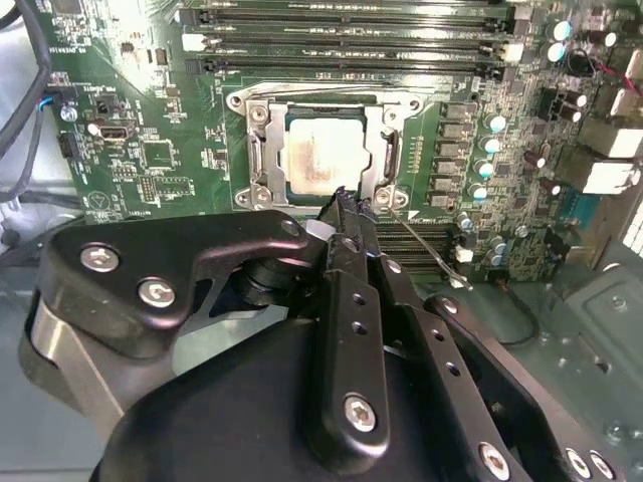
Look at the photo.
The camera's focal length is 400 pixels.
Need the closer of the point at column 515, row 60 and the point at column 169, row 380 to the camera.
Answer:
The point at column 169, row 380
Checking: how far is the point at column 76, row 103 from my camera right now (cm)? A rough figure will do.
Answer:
Approx. 20 centimetres
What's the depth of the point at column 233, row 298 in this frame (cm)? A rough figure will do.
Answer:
Approx. 11 centimetres
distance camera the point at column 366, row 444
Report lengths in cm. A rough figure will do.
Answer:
Approx. 6 centimetres
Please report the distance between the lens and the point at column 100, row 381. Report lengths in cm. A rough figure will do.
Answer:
Approx. 6 centimetres
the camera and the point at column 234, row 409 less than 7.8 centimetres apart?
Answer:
Yes
